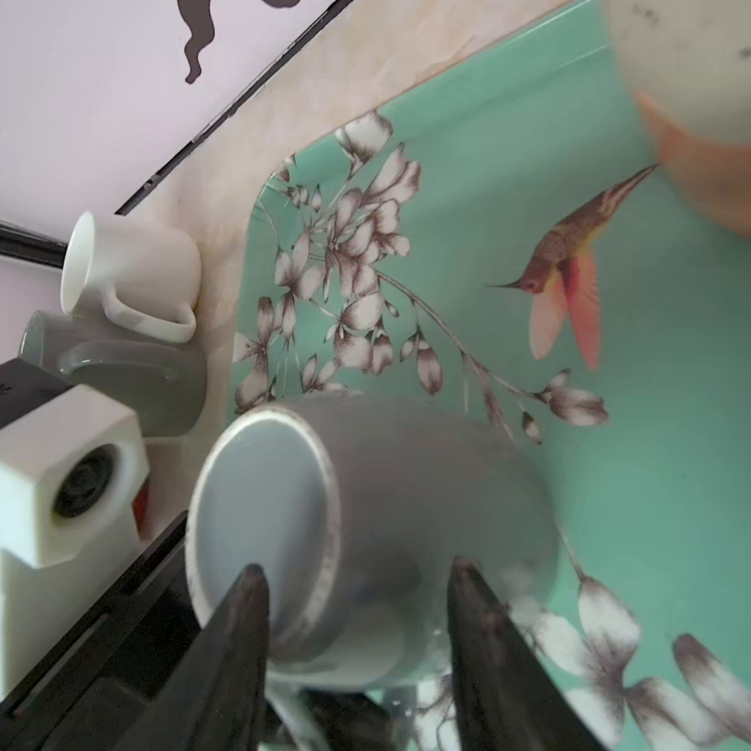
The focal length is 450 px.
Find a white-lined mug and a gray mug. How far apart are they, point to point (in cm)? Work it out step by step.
White-lined mug: at (133, 267), depth ~ 35.3 cm
Gray mug: at (146, 373), depth ~ 32.8 cm
Difference in the image plane ~ 7.8 cm
Depth difference = 35.3 - 32.8 = 2.5 cm
Total distance = sqrt(difference in the image plane**2 + depth difference**2) = sqrt(7.8**2 + 2.5**2) = 8.2 cm
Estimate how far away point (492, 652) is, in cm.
7.1
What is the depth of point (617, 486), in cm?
15.3
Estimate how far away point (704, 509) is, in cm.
13.6
